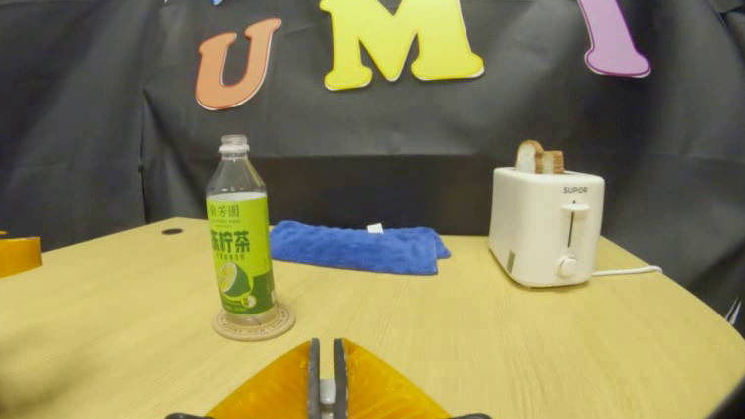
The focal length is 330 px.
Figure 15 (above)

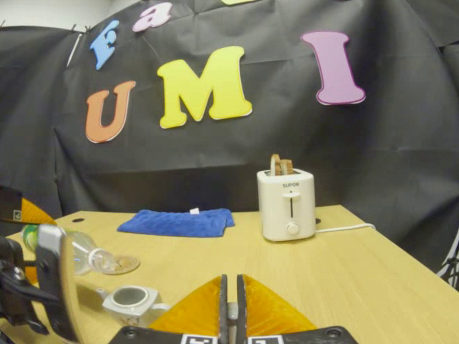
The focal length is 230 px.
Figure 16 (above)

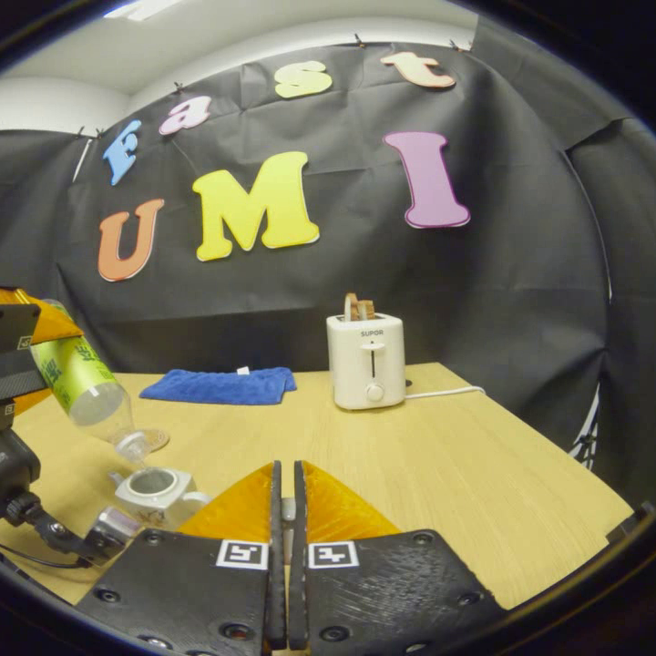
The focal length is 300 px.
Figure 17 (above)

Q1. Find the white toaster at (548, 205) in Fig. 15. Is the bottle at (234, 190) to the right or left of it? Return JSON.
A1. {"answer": "left"}

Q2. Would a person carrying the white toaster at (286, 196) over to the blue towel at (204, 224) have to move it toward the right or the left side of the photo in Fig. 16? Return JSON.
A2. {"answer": "left"}

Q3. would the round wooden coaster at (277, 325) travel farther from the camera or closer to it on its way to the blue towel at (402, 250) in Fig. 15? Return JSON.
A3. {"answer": "farther"}

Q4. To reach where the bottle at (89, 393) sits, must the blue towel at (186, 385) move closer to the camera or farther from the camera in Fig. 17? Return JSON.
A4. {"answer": "closer"}

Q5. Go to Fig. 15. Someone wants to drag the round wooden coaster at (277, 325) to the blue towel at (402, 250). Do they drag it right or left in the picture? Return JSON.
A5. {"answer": "right"}

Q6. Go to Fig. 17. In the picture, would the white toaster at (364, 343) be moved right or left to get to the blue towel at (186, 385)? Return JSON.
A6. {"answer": "left"}

